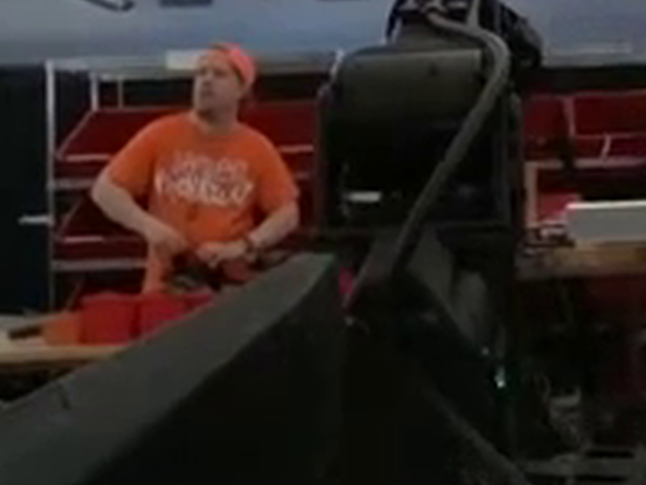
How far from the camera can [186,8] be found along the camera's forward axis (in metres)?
5.39

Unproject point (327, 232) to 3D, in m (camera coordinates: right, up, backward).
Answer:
(0.004, 0.004, -0.415)

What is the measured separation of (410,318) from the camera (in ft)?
1.24

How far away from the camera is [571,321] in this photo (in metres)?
2.99

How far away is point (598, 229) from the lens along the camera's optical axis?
269.3 cm

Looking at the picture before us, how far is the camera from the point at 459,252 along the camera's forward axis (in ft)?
1.32

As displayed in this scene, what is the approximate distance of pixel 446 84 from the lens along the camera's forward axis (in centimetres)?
42.0

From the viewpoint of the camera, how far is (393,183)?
0.43 m

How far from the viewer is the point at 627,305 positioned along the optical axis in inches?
115.31

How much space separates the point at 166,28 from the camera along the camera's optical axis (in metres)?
5.39

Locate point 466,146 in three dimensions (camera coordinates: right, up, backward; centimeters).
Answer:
(5.5, 3.6, -40.8)
